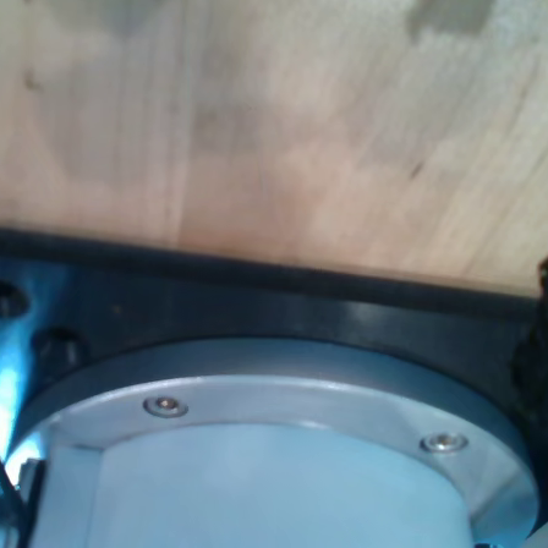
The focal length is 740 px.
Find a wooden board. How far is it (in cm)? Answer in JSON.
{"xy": [361, 116], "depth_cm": 11.0}
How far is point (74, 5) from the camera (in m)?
0.100
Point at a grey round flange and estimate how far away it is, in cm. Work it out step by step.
Pixel: (388, 401)
Edge pixels: (79, 371), (529, 469)
Size in the image = sqrt((529 - 79)^2 + (469 - 371)^2) = 461 px
Real size: about 9.1 cm
Depth = focal length * real size / size in the image = 740 * 9.1 / 461 = 14.6 cm
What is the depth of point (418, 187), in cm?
11.9
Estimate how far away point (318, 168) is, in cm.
11.7
